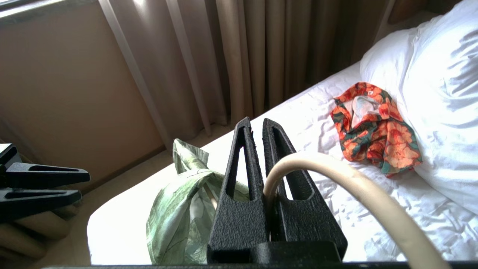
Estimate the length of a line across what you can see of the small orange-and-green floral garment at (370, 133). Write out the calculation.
Physical size ≈ 25.4 cm
Edge pixels: (342, 151), (401, 115)
Size in pixels = √((401 − 342)² + (151 − 115)²) = 69 px
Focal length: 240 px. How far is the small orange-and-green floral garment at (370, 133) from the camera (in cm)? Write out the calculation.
Depth = focal length × physical size / size in pixels = 240 × 25.4 / 69 = 88.3 cm
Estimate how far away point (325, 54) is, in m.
2.01
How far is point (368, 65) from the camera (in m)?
1.14
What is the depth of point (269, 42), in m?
1.69
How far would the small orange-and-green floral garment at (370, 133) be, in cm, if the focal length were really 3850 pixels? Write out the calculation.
Depth = focal length × physical size / size in pixels = 3850 × 25.4 / 69 = 1417.2 cm
